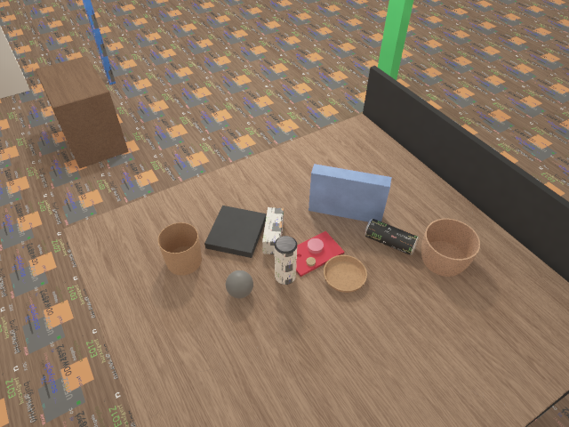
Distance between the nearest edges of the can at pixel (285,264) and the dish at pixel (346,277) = 6.8 cm
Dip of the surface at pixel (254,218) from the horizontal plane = 0 deg
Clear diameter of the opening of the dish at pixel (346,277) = 10.1 cm
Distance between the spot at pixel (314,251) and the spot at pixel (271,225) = 13.0 cm
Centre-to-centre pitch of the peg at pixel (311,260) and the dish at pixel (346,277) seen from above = 9.1 cm
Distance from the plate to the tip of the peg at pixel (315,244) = 1.2 cm
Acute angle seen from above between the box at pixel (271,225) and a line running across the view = 85 deg
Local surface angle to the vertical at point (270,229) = 90 deg
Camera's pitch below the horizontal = 48 deg
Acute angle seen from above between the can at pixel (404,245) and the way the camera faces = 61 deg
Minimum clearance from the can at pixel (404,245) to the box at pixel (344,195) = 1.7 cm
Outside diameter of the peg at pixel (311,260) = 2.4 cm
